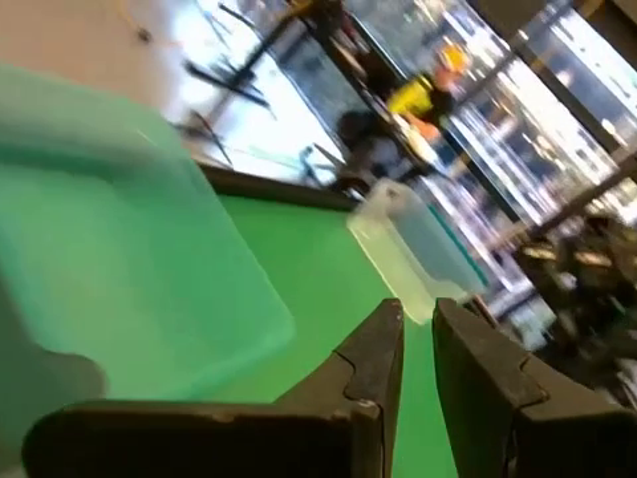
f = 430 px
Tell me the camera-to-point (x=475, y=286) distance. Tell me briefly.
Point (x=475, y=286) sits about 63.0 centimetres away.
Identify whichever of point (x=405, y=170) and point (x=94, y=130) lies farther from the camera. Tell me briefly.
Probably point (x=405, y=170).
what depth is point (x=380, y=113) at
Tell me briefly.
Somewhere near 239.3 centimetres.
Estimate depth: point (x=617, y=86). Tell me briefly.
I'd estimate 272.3 centimetres.
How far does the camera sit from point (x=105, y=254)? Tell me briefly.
I'd estimate 27.9 centimetres.
